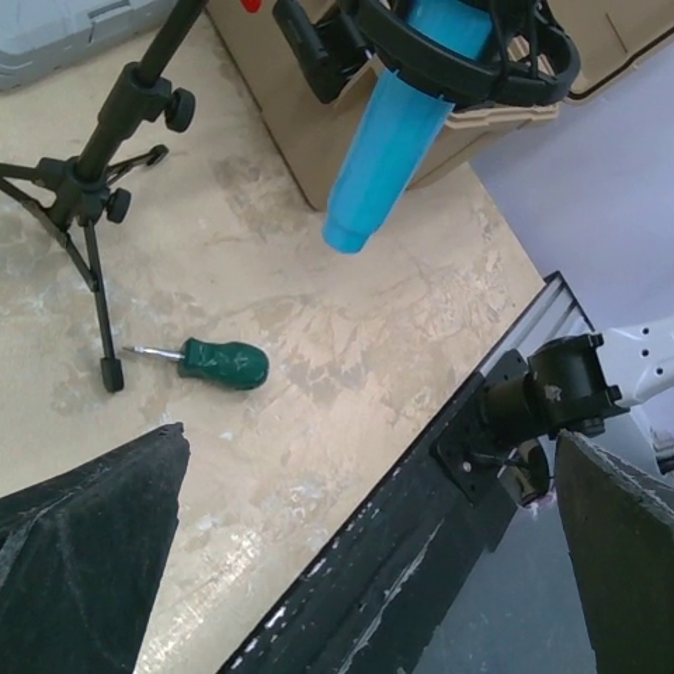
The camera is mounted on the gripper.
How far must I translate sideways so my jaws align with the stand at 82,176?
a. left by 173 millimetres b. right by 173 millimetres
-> a
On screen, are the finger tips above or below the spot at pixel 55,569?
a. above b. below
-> a
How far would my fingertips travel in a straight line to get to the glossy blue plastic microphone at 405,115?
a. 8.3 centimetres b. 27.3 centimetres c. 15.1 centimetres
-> c
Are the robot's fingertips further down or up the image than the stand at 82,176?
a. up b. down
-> b
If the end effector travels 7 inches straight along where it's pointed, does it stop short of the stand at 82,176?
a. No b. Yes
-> b
